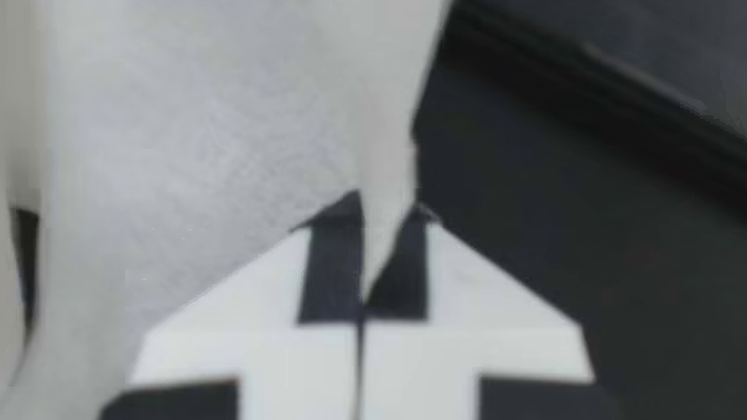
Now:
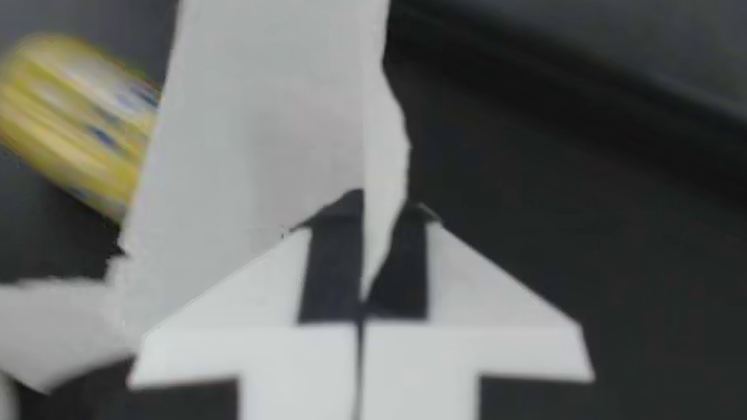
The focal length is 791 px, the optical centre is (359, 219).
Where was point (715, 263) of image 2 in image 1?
[654, 187]
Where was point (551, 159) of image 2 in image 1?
[517, 97]
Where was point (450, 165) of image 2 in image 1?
[435, 93]
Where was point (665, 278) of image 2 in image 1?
[622, 196]
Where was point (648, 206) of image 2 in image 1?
[597, 141]
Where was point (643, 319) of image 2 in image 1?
[613, 225]
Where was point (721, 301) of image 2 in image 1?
[665, 215]
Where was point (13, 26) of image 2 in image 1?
out of view
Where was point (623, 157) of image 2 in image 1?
[572, 103]
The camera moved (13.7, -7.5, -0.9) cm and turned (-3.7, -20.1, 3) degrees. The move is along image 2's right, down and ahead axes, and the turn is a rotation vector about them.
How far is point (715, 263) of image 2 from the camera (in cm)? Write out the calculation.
In image 1: (654, 187)
Lens distortion: small
With the camera's turn undone = (654, 187) rotated by (3.7, 20.1, -3) degrees = (1035, 94)
Disparity in x = 1035 - 715 = 320 px
Pixels from centre = 1035 - 359 = 676 px
Depth = (focal length * move right - pixels from centre * move ahead) / disparity = (791 * 13.7 - 676 * (-0.9)) / 320 = (10836.7 - (-608.4)) / 320 = 11445.1 / 320 = 35.8 cm
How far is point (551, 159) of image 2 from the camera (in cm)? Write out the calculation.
In image 1: (517, 97)
Lens distortion: small
With the camera's turn undone = (517, 97) rotated by (3.7, 20.1, -3) degrees = (837, 4)
Disparity in x = 837 - 551 = 286 px
Pixels from centre = 837 - 359 = 478 px
Depth = (focal length * move right - pixels from centre * move ahead) / disparity = (791 * 13.7 - 478 * (-0.9)) / 286 = (10836.7 - (-430.2)) / 286 = 11266.9 / 286 = 39.4 cm
